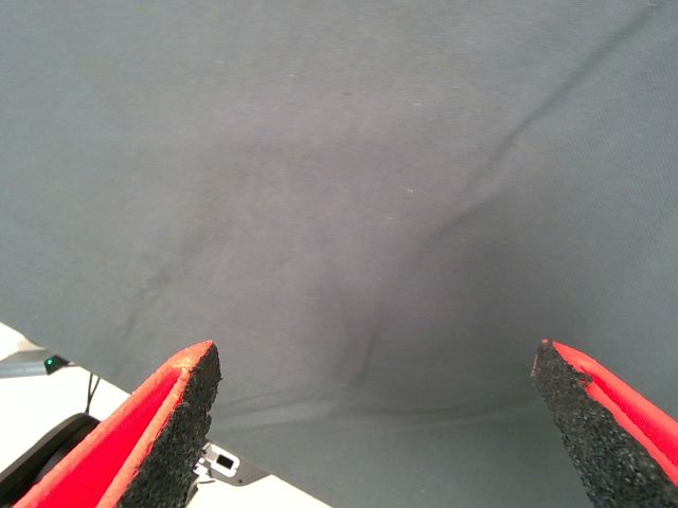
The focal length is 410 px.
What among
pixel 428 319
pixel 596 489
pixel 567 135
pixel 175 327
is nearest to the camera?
pixel 596 489

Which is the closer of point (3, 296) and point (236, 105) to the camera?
point (236, 105)

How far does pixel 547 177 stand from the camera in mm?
166

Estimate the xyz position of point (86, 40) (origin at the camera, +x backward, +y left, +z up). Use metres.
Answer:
(-0.181, 0.114, 0.099)

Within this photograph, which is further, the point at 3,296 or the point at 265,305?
the point at 3,296

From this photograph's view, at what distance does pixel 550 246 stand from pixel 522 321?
1.39 inches

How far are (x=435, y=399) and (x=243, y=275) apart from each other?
0.364 feet

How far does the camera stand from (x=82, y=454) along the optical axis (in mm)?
61

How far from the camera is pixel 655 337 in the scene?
175mm

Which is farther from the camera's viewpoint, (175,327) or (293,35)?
(175,327)

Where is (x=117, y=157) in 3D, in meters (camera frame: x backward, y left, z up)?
(-0.192, 0.106, 0.050)

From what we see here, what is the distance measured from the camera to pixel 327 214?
0.604 feet

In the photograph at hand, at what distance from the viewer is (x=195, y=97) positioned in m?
0.179

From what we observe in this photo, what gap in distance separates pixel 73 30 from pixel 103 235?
0.093 metres

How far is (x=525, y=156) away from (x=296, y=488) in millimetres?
204

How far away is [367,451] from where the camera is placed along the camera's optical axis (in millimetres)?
211

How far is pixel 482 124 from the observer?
0.165m

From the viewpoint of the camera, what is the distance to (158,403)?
0.074 metres

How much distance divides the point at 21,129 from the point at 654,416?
26.1 cm

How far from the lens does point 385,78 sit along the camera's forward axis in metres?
0.166

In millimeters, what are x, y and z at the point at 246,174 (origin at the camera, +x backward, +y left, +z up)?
(-185, 43, 40)

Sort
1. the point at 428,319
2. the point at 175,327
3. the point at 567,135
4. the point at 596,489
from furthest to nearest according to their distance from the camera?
the point at 175,327 > the point at 428,319 > the point at 567,135 > the point at 596,489
